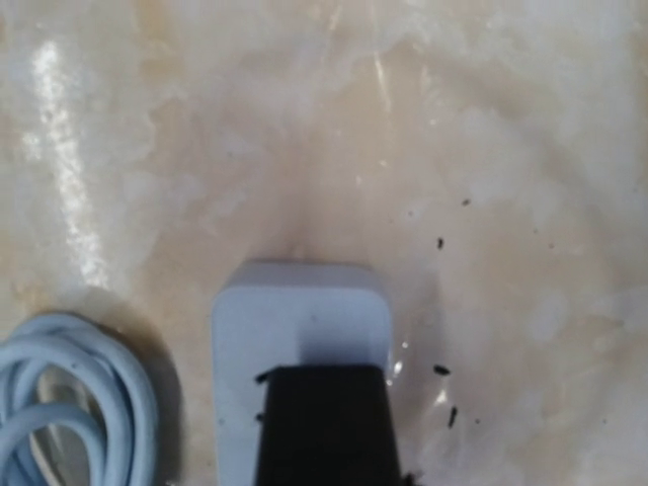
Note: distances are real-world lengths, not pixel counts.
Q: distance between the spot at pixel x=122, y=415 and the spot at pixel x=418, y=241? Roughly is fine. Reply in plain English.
About 0.09 meters, straight-line.
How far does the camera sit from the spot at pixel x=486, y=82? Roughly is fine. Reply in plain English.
It's 0.11 meters away.
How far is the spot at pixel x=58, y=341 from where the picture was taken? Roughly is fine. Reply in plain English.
The depth is 0.13 meters.
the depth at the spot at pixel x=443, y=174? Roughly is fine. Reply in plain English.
I'd say 0.12 meters.
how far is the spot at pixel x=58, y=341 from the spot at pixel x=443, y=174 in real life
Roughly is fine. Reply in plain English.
It comes to 0.11 meters.
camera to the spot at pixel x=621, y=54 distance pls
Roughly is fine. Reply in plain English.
The spot at pixel x=621, y=54 sits about 0.11 meters away.
